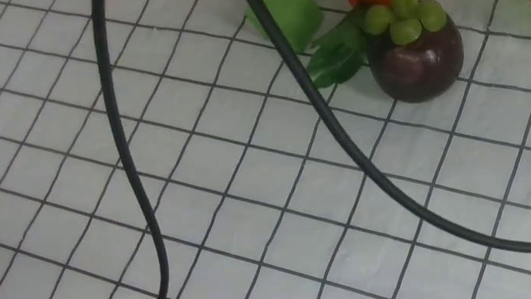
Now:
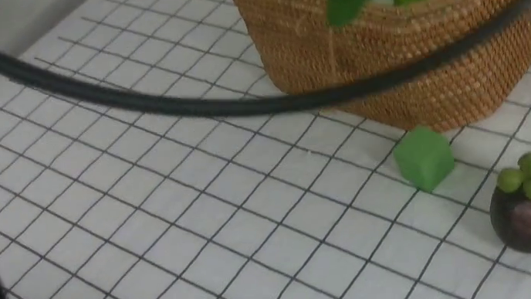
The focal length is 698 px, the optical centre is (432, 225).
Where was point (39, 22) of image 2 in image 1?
out of view
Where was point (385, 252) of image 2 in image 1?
[264, 131]
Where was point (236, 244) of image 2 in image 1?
[97, 153]
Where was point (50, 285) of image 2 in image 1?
out of view
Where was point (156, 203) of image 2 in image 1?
out of view
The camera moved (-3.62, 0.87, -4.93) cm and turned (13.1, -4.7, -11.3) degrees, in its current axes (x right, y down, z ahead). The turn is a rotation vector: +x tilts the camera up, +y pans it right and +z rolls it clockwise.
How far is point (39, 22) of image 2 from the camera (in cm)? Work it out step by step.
Match in image 1: out of view, so can't triangulate
Depth: about 98.8 cm
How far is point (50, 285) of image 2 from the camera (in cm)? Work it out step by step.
Match in image 1: out of view, so can't triangulate
Depth: about 62.6 cm
